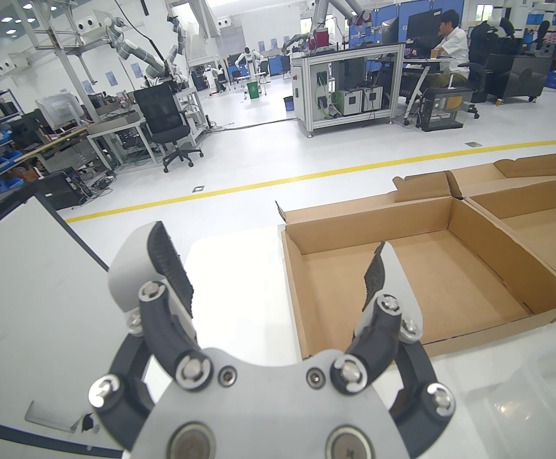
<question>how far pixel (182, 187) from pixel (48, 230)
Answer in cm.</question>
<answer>226.6 centimetres</answer>
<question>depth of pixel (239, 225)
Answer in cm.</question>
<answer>175.9 centimetres</answer>
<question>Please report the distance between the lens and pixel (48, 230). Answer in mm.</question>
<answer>418 millimetres</answer>
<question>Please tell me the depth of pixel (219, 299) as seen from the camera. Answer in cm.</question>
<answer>37.3 centimetres</answer>
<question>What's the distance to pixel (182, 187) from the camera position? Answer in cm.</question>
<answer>253.1 centimetres</answer>
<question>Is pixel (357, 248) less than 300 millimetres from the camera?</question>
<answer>No</answer>
